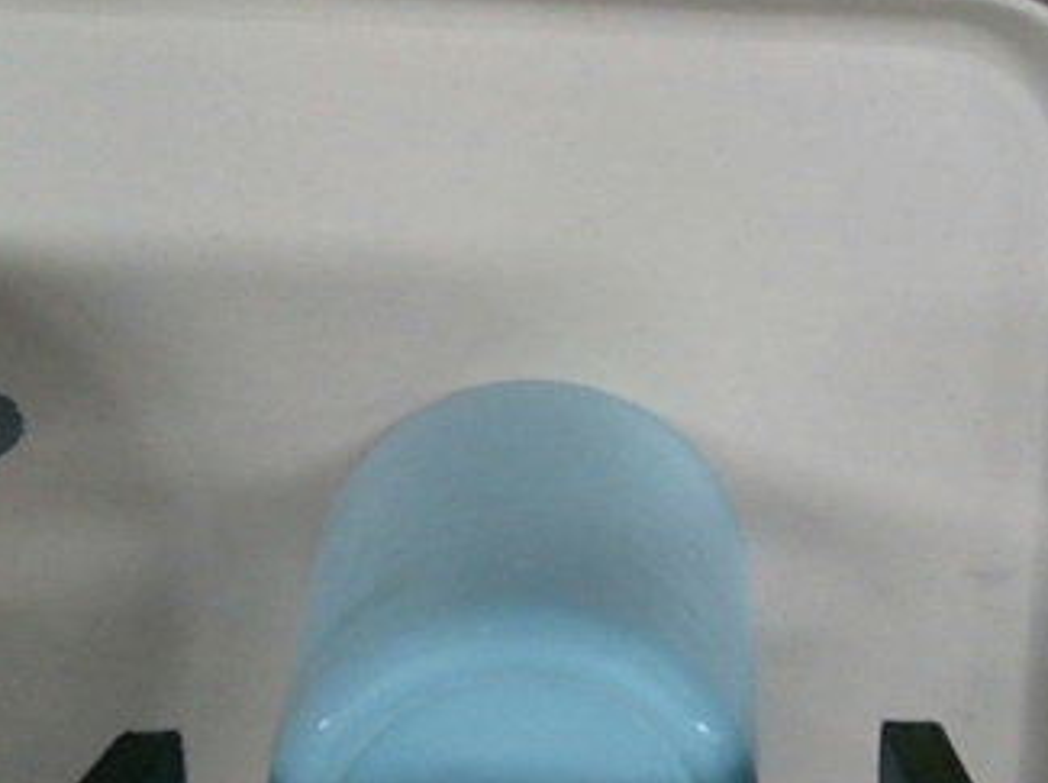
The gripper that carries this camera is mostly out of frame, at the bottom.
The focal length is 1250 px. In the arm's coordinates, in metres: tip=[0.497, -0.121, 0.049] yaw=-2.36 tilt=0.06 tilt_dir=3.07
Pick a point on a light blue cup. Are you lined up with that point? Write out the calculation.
Light blue cup: at (511, 778)
Going straight down, the gripper lands at: (537, 756)
Offset right in the image ≈ -0.002 m
Offset up in the image ≈ 0.015 m
Image right, in the arm's axes = (cos(yaw), sin(yaw)) = (cos(-2.36), sin(-2.36)) = (-0.710, -0.704)
Image up, in the arm's axes = (-sin(yaw), cos(yaw)) = (0.704, -0.710)
Move = offset right · image right + offset up · image up = -0.002 · (-0.710, -0.704) + 0.015 · (0.704, -0.710) = (0.012, -0.009) m
Goal = tip + move = (0.497, -0.121) + (0.012, -0.009) = (0.509, -0.130) m
Distance to move = √(0.012² + (-0.009)²) = 0.015 m
Lined up (within 0.02 m)? 0.015 < 0.02, so yes
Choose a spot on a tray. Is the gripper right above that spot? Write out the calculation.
Tray: at (149, 220)
Going straight down, the gripper lands at: (537, 756)
Offset right in the image ≈ -0.065 m
Offset up in the image ≈ 0.068 m
Image right, in the arm's axes = (cos(yaw), sin(yaw)) = (cos(-2.36), sin(-2.36)) = (-0.710, -0.704)
Image up, in the arm's axes = (-sin(yaw), cos(yaw)) = (0.704, -0.710)
Move = offset right · image right + offset up · image up = -0.065 · (-0.710, -0.704) + 0.068 · (0.704, -0.710) = (0.094, -0.003) m
Goal = tip + move = (0.497, -0.121) + (0.094, -0.003) = (0.591, -0.124) m
Distance to move = √(0.094² + (-0.003)²) = 0.094 m
Lined up (within 0.02 m)? 0.094 ≥ 0.02, so no
